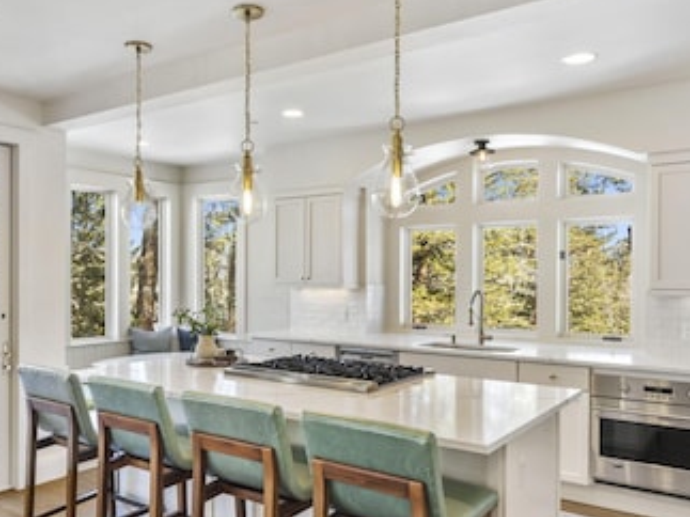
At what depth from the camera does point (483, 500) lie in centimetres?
222

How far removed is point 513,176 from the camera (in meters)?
5.34

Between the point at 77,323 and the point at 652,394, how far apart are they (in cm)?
492

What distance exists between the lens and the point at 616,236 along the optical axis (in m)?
4.92

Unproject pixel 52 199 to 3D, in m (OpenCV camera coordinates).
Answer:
(-2.09, -0.41, 4.48)

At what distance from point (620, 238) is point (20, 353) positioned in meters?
4.32

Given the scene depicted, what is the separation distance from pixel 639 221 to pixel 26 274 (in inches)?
169

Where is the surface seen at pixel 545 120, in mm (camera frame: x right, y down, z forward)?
(1373, -943, 4687)

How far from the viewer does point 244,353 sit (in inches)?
228

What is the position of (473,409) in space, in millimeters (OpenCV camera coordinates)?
(477, 574, 2473)

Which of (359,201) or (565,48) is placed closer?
(565,48)

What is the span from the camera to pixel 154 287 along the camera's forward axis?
6.90 meters

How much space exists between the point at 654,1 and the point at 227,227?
4.75 meters

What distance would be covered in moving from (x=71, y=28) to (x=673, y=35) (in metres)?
3.00

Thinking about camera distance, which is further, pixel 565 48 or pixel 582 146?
pixel 582 146

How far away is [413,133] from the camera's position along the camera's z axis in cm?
521

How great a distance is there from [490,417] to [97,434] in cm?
175

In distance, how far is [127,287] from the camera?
641 cm

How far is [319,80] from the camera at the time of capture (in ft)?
13.3

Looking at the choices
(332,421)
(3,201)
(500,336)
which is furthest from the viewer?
(500,336)

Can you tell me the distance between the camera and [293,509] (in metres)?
2.33

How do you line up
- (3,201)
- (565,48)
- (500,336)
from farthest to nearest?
(500,336), (3,201), (565,48)

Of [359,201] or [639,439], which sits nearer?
[639,439]
